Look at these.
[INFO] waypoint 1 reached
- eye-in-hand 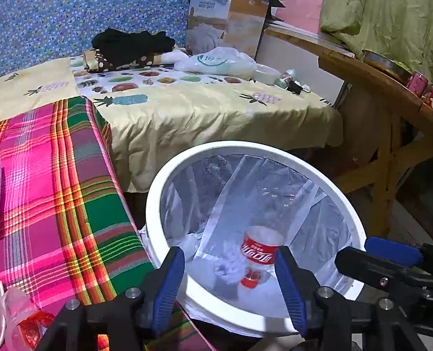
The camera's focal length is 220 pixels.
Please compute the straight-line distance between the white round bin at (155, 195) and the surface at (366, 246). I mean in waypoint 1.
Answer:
20 cm
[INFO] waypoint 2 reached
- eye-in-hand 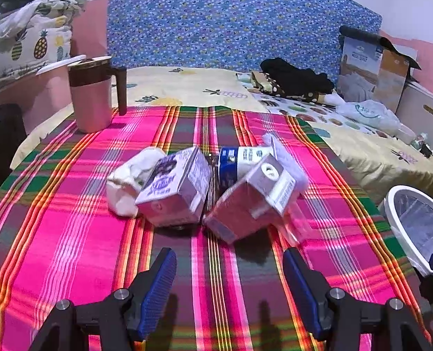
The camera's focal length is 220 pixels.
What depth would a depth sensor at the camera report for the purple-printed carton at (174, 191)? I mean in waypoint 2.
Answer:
17 cm
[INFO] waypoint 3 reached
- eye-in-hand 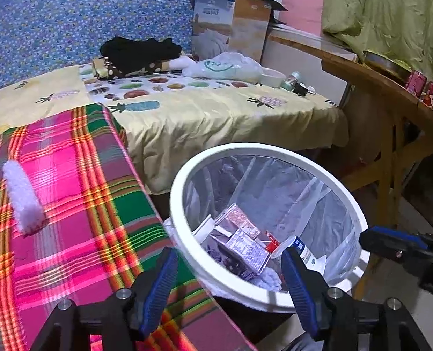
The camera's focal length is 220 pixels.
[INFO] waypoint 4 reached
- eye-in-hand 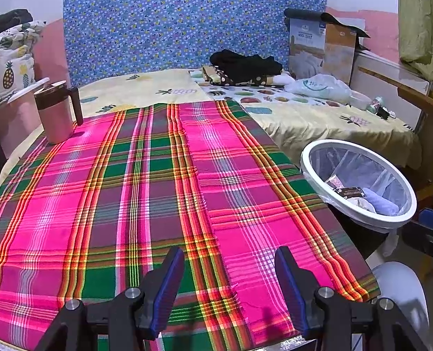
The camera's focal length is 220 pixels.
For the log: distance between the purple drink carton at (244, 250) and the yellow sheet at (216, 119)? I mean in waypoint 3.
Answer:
46 cm
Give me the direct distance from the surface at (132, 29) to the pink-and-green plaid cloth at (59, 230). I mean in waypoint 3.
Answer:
135 cm
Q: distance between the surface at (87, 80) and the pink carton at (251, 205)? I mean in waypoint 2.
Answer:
34 cm
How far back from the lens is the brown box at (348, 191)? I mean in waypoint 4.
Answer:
34 cm
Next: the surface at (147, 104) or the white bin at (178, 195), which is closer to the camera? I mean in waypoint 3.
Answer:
the white bin at (178, 195)
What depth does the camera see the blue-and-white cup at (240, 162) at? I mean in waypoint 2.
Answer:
22 cm
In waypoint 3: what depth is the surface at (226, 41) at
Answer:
102 cm
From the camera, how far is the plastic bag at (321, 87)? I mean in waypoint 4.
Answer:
100 cm
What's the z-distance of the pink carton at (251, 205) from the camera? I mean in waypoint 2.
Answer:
15 cm
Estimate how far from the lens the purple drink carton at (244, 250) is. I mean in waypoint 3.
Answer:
22 cm
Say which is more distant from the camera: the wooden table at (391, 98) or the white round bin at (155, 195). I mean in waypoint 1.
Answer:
the wooden table
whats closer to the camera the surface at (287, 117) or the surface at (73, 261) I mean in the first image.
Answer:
the surface at (73, 261)
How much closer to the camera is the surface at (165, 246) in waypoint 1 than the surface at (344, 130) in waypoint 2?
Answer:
59 cm
